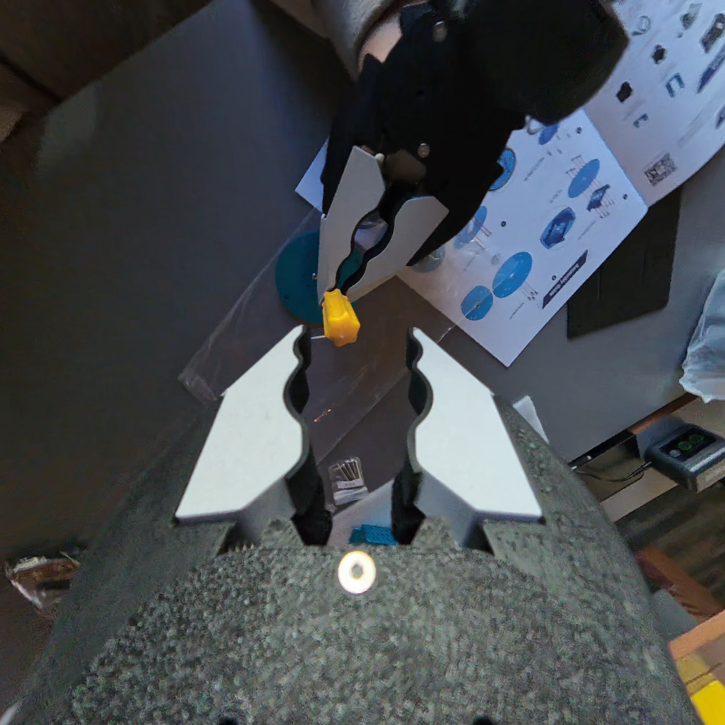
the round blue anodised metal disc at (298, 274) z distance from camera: 0.269 meters.
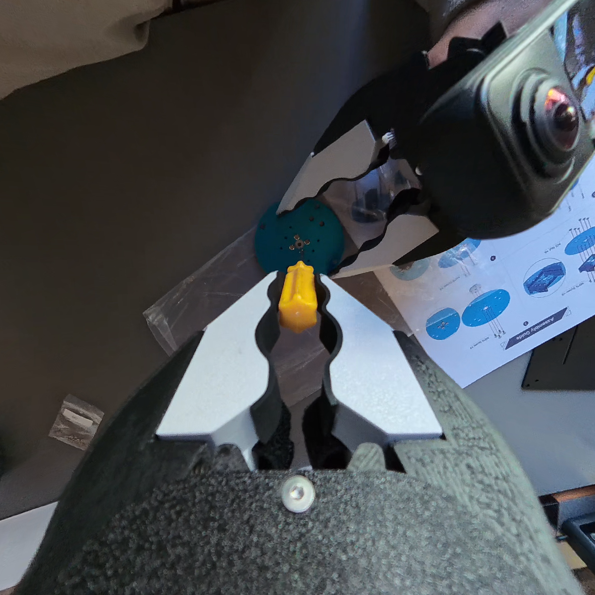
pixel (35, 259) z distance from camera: 0.245 meters.
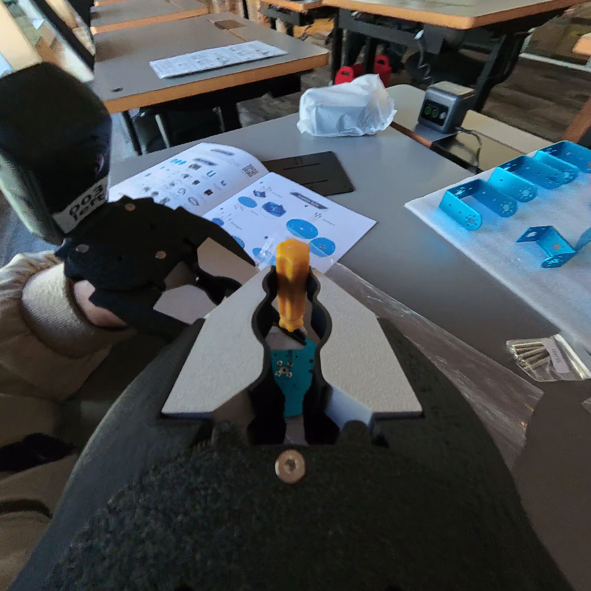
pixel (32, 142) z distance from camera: 0.088 meters.
